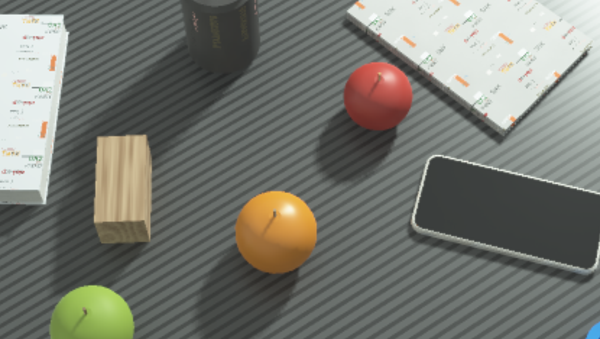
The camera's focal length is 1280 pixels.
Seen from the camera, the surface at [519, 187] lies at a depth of 111.7 centimetres.
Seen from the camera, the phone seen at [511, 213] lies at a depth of 110.6 centimetres.
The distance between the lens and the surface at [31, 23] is 117.8 centimetres.
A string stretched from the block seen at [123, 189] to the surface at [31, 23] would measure 20.6 centimetres.
